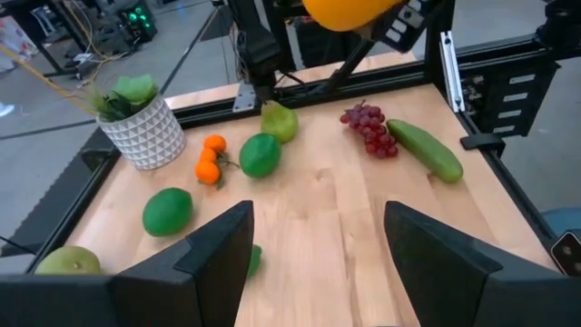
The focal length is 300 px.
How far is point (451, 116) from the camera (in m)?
0.531
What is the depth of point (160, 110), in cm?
57.7
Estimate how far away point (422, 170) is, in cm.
45.8
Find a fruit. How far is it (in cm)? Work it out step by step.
Location: (168, 210)
Edge pixels: (167, 188), (167, 235)
Span in pixels = 235 − 188 = 47 px
Real span ≈ 7.3 cm
Depth = focal length × real span / span in pixels = 300 × 7.3 / 47 = 46.6 cm
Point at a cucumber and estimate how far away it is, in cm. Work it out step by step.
Location: (420, 143)
Edge pixels: (417, 157), (434, 138)
Span in pixels = √((434 − 417)² + (157 − 138)²) = 25 px
Real span ≈ 3.8 cm
Depth = focal length × real span / span in pixels = 300 × 3.8 / 25 = 45.6 cm
